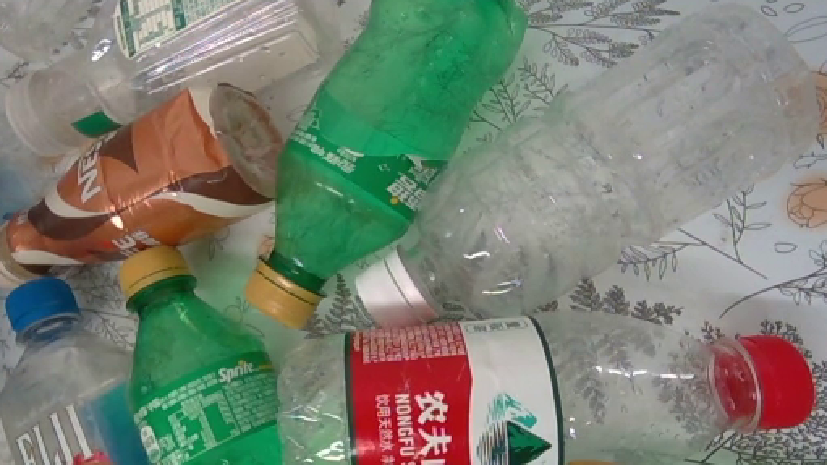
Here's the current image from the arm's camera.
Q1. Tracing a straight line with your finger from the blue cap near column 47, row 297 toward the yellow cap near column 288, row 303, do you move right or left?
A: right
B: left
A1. A

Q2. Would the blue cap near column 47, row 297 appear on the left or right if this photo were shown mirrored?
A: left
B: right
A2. B

